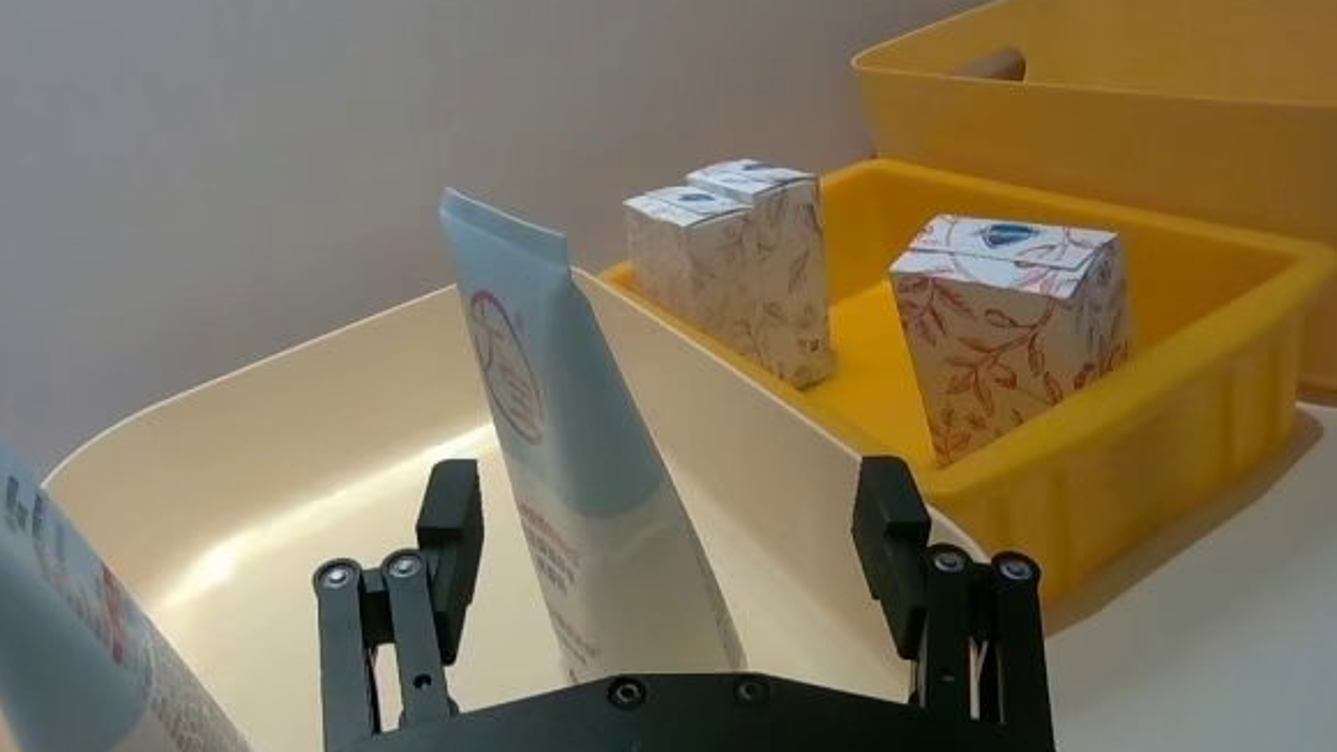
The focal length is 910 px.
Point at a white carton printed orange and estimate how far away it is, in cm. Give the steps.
Pixel: (1013, 310)
Edge pixels: (910, 348), (1125, 290)
Size in the image = sqrt((1125 - 910)^2 + (348 - 290)^2) = 223 px
True size ≈ 6.7 cm
Depth = focal length * true size / size in the image = 910 * 6.7 / 223 = 27.3 cm
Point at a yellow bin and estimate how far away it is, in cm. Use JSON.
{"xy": [1043, 91], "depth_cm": 37.6}
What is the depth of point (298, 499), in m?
0.439
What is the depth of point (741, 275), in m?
0.386
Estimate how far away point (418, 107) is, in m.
0.447
